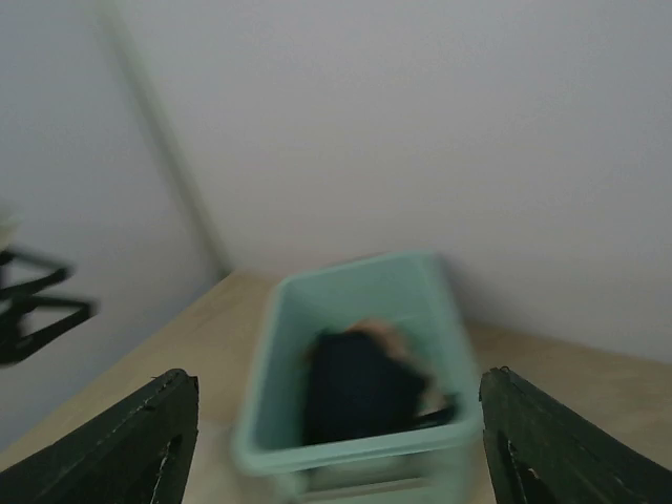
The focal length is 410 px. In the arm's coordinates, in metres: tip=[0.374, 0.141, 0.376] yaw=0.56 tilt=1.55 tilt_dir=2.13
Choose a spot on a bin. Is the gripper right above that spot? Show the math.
Bin: pixel (425, 464)
Where the gripper would land: below the image
Error right in the image ≈ 0.015 m
Error up in the image ≈ 0.156 m
Image right, in the arm's axes = (cos(yaw), sin(yaw)) = (cos(0.56), sin(0.56)) = (0.847, 0.531)
Image up, in the arm's axes = (-sin(yaw), cos(yaw)) = (-0.531, 0.847)
Move = error right × image right + error up × image up = 0.015 × (0.847, 0.531) + 0.156 × (-0.531, 0.847) = (-0.070, 0.140) m
Goal = tip + move = (0.374, 0.141) + (-0.070, 0.140) = (0.304, 0.281) m
Length of the move = √((-0.070)² + 0.140²) = 0.157 m
Lined up (within 0.02 m)? 0.157 ≥ 0.02, so no
